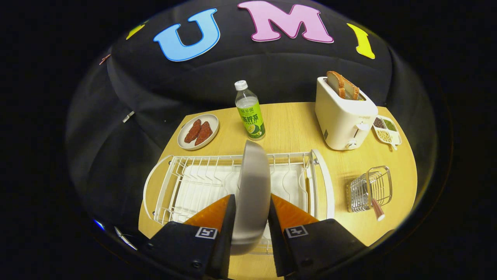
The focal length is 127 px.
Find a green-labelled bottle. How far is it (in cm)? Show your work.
Position in the image: (250, 113)
Endpoints: (239, 113), (259, 105)
Size in the image = √((259 - 239)² + (113 - 105)²) = 22 px
Physical size ≈ 5.5 cm
Depth = focal length × physical size / size in the image = 127 × 5.5 / 22 = 31.8 cm
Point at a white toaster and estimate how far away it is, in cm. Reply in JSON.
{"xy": [343, 117], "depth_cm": 21.6}
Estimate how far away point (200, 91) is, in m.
0.53
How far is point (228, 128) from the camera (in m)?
0.47
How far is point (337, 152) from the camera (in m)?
0.31
